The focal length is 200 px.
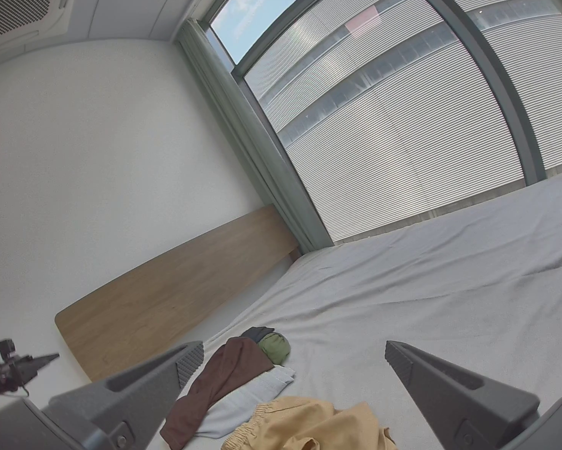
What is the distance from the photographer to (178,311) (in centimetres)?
84.6

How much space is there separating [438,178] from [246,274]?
1.263 meters

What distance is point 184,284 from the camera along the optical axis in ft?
3.025

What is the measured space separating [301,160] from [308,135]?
0.183 meters

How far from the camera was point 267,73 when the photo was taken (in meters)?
1.344

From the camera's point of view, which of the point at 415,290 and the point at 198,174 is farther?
the point at 198,174

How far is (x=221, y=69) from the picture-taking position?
1.328 metres

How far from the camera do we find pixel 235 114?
4.576 ft

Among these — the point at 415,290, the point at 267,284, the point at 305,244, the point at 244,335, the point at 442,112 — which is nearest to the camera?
the point at 415,290

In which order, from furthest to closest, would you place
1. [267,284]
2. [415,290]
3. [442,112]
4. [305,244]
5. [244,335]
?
[305,244] → [267,284] → [442,112] → [244,335] → [415,290]

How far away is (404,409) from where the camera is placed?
0.669 feet

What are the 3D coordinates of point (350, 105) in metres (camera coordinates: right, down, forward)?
(0.415, -0.745, 1.087)

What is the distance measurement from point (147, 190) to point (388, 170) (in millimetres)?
1410

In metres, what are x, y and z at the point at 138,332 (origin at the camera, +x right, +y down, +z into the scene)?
(-0.644, 0.457, 0.696)

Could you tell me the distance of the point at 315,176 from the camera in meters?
1.398

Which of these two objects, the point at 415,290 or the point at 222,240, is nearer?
the point at 415,290

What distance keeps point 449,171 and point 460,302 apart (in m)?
0.890

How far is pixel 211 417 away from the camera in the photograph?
344mm

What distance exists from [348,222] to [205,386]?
124.1 cm

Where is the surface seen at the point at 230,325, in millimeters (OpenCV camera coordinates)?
(-248, 481, 870)

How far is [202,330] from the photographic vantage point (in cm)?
91.3

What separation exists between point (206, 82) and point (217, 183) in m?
0.926

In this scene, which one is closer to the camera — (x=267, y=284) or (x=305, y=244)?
(x=267, y=284)
